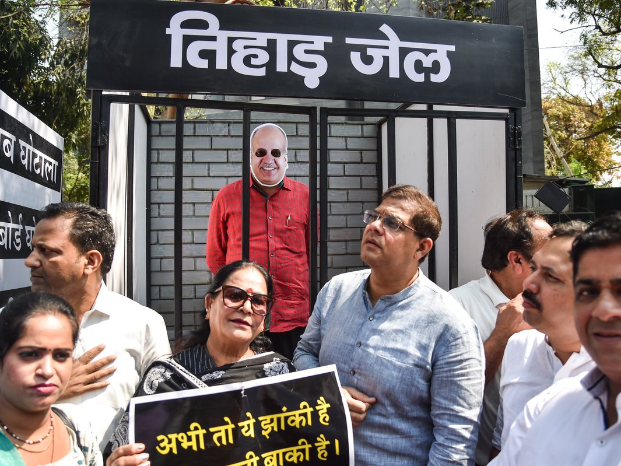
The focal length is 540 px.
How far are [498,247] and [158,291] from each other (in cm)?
419

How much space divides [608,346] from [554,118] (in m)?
29.2

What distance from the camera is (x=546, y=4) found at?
15.9 meters

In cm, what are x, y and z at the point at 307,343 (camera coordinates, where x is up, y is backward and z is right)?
(-50, -248, -1)

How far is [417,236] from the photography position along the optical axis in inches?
91.3

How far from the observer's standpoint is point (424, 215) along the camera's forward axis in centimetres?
234

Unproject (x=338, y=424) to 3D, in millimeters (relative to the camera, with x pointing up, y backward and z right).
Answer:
(-693, -1961, 101)

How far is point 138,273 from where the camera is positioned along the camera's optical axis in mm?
5467

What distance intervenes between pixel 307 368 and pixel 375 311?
1.31 feet

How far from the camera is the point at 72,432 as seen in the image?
182 cm

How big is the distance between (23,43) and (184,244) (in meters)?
7.26

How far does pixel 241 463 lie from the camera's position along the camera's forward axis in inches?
72.3

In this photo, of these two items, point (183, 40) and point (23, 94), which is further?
point (23, 94)

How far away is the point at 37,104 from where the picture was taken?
11.6 meters

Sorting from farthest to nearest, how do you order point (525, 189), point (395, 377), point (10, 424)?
point (525, 189)
point (395, 377)
point (10, 424)

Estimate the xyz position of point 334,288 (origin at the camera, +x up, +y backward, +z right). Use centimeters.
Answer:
(-26, -247, 11)

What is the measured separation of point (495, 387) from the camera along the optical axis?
2.51 m

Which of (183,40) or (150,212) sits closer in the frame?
(183,40)

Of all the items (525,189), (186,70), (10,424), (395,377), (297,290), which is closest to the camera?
(10,424)

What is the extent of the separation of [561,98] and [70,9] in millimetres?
23025

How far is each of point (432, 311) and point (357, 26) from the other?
74.9 inches

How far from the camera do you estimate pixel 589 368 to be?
5.96 feet
